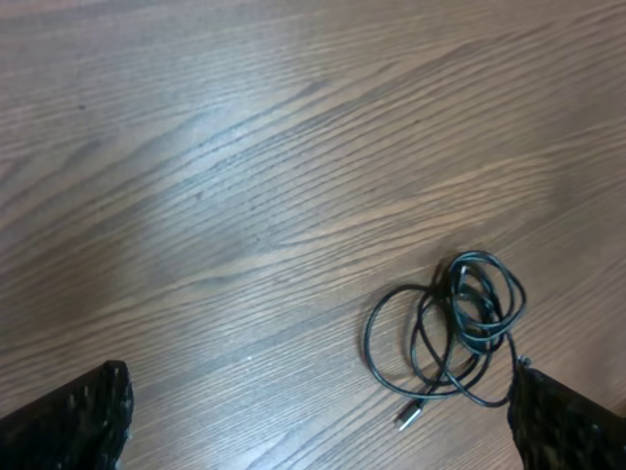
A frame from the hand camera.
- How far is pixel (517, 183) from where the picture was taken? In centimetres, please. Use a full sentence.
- The distance between the lens and pixel (517, 183) is 43.4 cm.
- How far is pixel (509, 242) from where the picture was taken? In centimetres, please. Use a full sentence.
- The distance between the lens and pixel (509, 242) is 43.8 cm.
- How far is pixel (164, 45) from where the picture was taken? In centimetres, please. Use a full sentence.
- The distance between the lens and pixel (164, 45) is 32.0 cm.
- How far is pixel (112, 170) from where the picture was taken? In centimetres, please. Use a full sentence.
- The distance between the lens and pixel (112, 170) is 31.7 cm.
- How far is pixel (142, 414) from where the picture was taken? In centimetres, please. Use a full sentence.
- The distance between the lens and pixel (142, 414) is 33.9 cm.
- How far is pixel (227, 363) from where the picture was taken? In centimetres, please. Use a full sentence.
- The distance between the lens and pixel (227, 363) is 35.7 cm.
